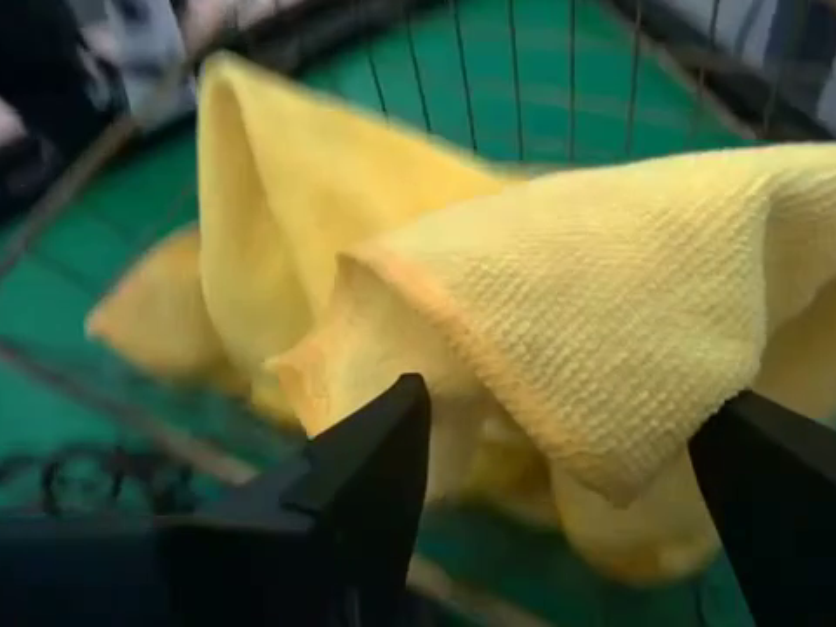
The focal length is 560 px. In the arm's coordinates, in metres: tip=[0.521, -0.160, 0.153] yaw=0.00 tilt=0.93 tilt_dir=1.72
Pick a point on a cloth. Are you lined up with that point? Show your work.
Cloth: pixel (593, 296)
Where the gripper would land if it went straight down: (554, 410)
Gap right in the picture ≈ 0.009 m
Gap up in the picture ≈ 0.010 m
Picture right, in the arm's axes = (cos(yaw), sin(yaw)) = (cos(0.00), sin(0.00)) = (1.000, 0.000)
Picture up, in the arm's axes = (-sin(yaw), cos(yaw)) = (0.000, 1.000)
Move = gap right × picture right + gap up × picture up = 0.009 × (1.000, 0.000) + 0.010 × (0.000, 1.000) = (0.009, 0.010) m
Target = tip + move = (0.521, -0.160) + (0.009, 0.010) = (0.530, -0.150) m
Length of the move = √(0.009² + 0.010²) = 0.013 m
Lined up (within 0.02 m)? 0.013 < 0.02, so yes
